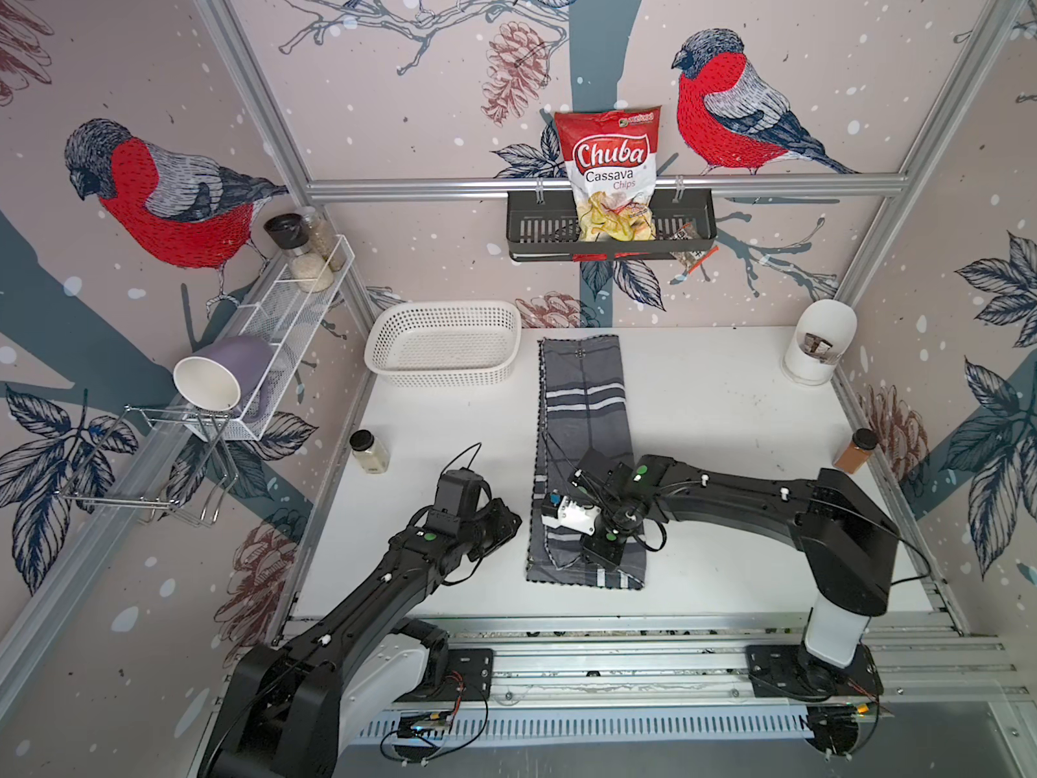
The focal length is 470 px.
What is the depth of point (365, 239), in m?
1.078
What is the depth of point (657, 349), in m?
1.219
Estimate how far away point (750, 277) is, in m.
1.182
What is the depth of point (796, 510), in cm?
48.7
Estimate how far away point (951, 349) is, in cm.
87.8
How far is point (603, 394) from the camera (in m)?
1.082
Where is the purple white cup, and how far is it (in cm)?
(223, 376), 61.9 cm
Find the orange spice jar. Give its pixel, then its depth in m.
(860, 450), 0.917 m
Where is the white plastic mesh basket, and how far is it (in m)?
(441, 343), 1.226 m
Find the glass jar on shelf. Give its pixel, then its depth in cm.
(321, 235), 86.2 cm
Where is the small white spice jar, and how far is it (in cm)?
(370, 452), 93.1 cm
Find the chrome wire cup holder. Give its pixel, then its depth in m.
(177, 464), 0.676 m
